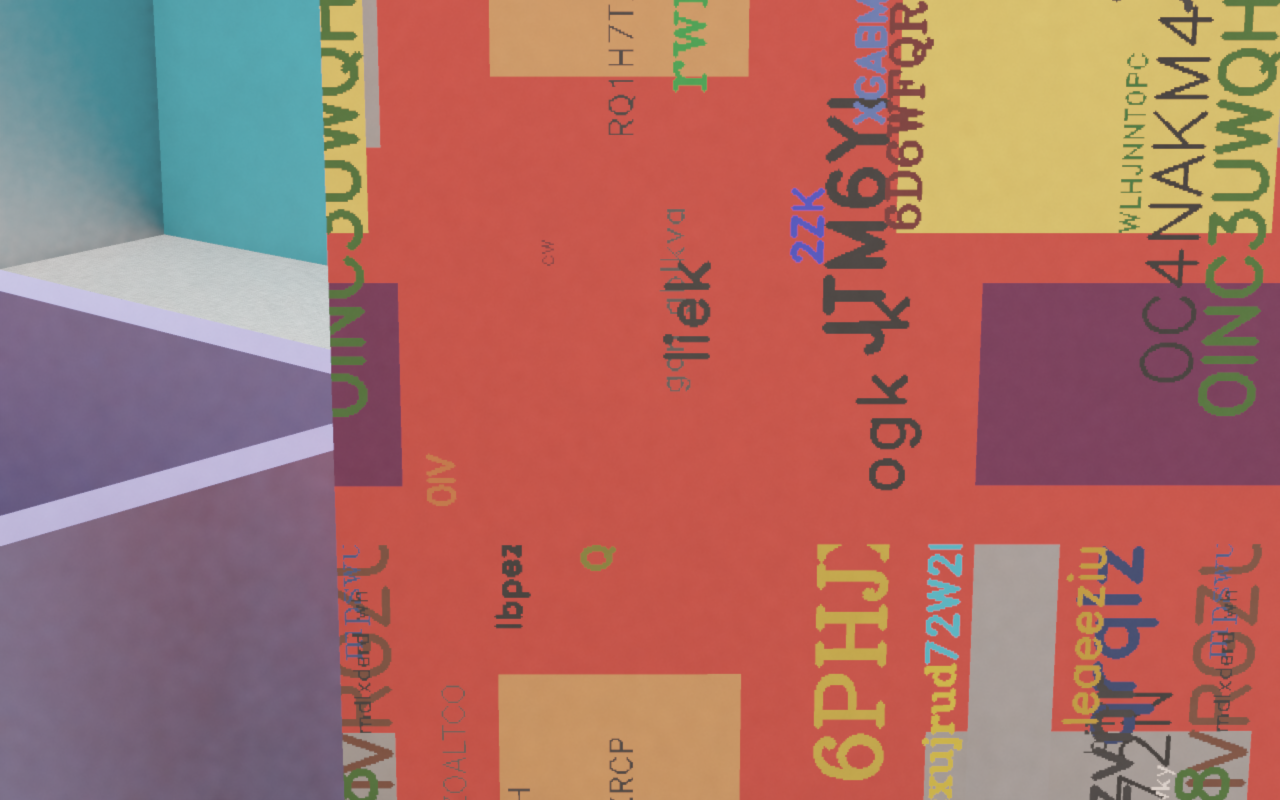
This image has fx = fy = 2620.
what is distance of pixel x=324, y=507 to the camera
Give it in centimetres. Reply in plain English.
Relative to the camera, pixel x=324, y=507 sits at a depth of 47.5 cm.
Tell me the distance between the camera and pixel x=339, y=792. Give it in centimetres. Reply in plain English.
Pixel x=339, y=792 has a depth from the camera of 49.1 cm.
In this picture, how far from the camera is pixel x=909, y=604? Give it in centimetres. Reply in plain English.
Pixel x=909, y=604 lies at roughly 40.2 cm from the camera.
Less than 20 cm between the lens and pixel x=59, y=744?
No
